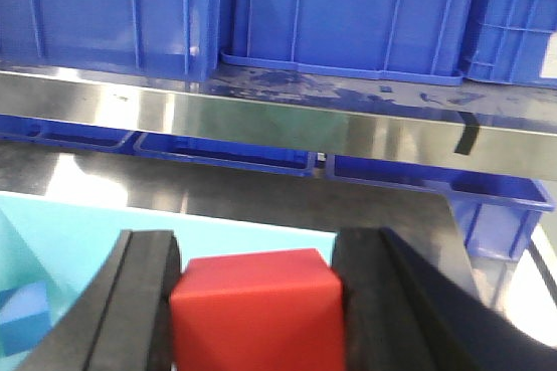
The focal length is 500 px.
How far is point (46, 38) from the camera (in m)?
0.666
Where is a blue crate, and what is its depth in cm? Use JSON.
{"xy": [355, 13], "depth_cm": 70.6}
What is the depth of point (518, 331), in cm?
7.8
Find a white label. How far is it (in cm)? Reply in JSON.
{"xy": [553, 58], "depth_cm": 71.1}
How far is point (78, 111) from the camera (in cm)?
61.9
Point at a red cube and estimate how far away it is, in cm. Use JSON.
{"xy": [258, 317], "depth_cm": 9.7}
